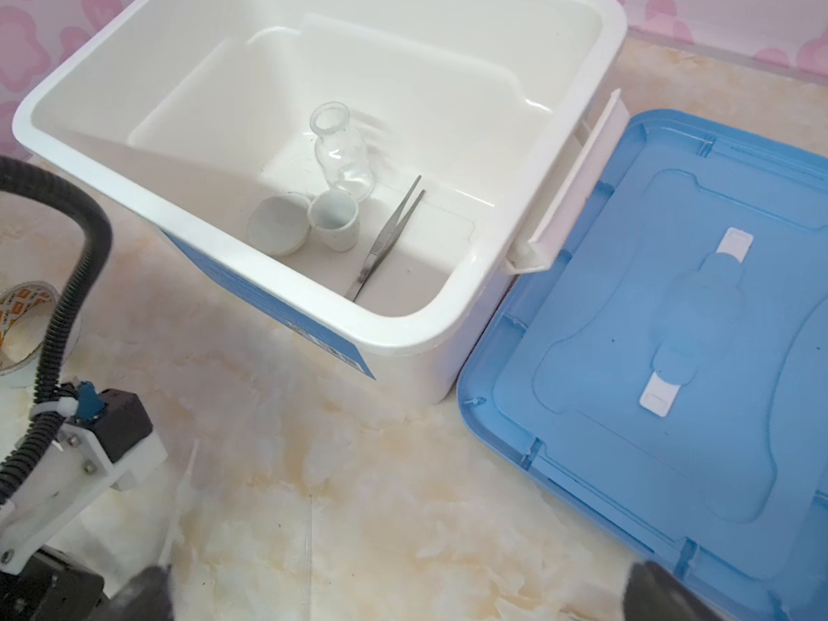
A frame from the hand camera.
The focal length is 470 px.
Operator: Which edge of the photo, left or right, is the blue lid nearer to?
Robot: right
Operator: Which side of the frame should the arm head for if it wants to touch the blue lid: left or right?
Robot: right
